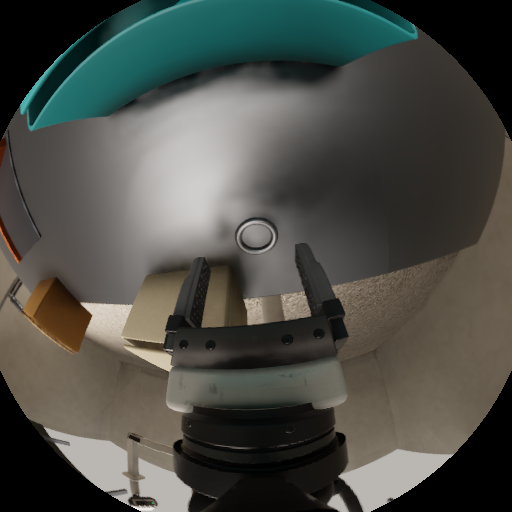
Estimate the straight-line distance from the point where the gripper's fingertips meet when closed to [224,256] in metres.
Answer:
0.05

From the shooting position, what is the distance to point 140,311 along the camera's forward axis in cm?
14.1

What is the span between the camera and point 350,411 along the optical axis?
315.7 cm

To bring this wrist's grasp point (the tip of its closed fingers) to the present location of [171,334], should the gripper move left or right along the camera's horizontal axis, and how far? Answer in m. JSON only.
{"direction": "left", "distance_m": 0.040}

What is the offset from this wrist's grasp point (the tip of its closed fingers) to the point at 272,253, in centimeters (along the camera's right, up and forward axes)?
(2.1, 0.4, 4.5)

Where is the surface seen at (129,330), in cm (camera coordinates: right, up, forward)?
(-12.6, -7.4, 12.3)

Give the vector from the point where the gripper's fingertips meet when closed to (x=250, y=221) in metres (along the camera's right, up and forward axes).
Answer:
(-0.001, 0.031, 0.012)

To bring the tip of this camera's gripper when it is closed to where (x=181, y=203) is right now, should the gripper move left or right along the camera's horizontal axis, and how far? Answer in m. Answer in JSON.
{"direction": "left", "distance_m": 0.061}

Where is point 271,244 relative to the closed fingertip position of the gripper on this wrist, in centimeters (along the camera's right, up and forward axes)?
(1.9, 1.3, 2.9)

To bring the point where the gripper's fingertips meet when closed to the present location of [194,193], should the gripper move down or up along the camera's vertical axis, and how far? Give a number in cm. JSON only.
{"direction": "up", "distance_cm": 5.4}

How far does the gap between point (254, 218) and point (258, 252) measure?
36 millimetres

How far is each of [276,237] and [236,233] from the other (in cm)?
3.7

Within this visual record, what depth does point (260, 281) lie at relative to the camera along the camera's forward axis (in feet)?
0.67

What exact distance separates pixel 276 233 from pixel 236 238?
37 millimetres

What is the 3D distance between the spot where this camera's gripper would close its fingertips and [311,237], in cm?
7.2

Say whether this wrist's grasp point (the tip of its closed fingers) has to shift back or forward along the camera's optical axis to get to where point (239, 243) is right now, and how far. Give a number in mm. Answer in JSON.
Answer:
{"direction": "forward", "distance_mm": 26}

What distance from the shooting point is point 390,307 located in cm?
221.1

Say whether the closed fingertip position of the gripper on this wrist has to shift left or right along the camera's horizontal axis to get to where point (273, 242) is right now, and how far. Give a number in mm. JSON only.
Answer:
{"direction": "right", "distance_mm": 21}

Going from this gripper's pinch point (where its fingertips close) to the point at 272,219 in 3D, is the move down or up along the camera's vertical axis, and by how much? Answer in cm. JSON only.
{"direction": "up", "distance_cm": 3.5}

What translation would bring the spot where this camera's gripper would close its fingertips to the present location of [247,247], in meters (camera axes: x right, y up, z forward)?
(-0.004, 0.010, 0.032)
